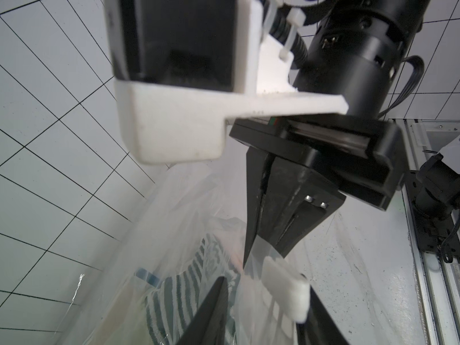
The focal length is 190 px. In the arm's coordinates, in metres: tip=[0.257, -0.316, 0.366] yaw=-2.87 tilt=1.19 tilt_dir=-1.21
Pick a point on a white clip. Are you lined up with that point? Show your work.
White clip: at (285, 291)
Where the gripper would land, going straight down: (289, 332)
Error right in the image ≈ 0.017 m, ignoring height (the point only appears left of the landing spot because of the viewpoint)
Error up in the image ≈ -0.008 m, ignoring height (the point only appears above the landing spot because of the viewpoint)
Image right, in the arm's axes = (cos(yaw), sin(yaw)) = (cos(-2.87), sin(-2.87)) = (-0.963, -0.268)
Image up, in the arm's axes = (-sin(yaw), cos(yaw)) = (0.268, -0.963)
Move = error right × image right + error up × image up = 0.017 × (-0.963, -0.268) + (-0.008) × (0.268, -0.963) = (-0.019, 0.003) m
Goal = tip + move = (0.257, -0.316) + (-0.019, 0.003) = (0.238, -0.313) m
Distance to move = √((-0.019)² + 0.003²) = 0.019 m
Lined up (within 0.02 m)? 0.019 < 0.02, so yes
